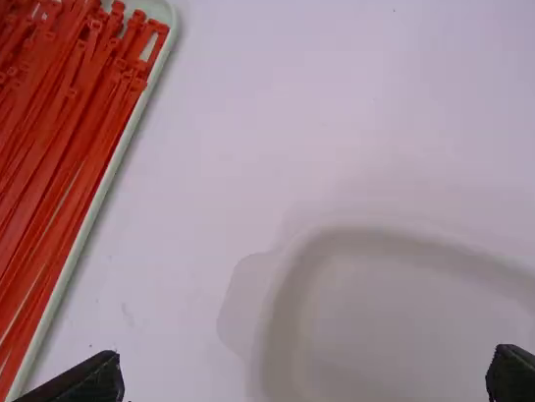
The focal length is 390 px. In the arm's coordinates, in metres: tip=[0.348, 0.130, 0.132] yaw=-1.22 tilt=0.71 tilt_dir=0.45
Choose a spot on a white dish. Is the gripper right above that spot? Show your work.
White dish: at (154, 5)
Where the gripper would land: (330, 344)
Gap right in the image ≈ -0.143 m
Gap up in the image ≈ 0.279 m
Image right, in the arm's axes = (cos(yaw), sin(yaw)) = (cos(-1.22), sin(-1.22)) = (0.344, -0.939)
Image up, in the arm's axes = (-sin(yaw), cos(yaw)) = (0.939, 0.344)
Move = gap right × image right + gap up × image up = -0.143 × (0.344, -0.939) + 0.279 × (0.939, 0.344) = (0.213, 0.230) m
New position = tip + move = (0.348, 0.130) + (0.213, 0.230) = (0.561, 0.360) m
Distance to move = √(0.213² + 0.230²) = 0.313 m
Lined up (within 0.02 m)? 0.313 ≥ 0.02, so no
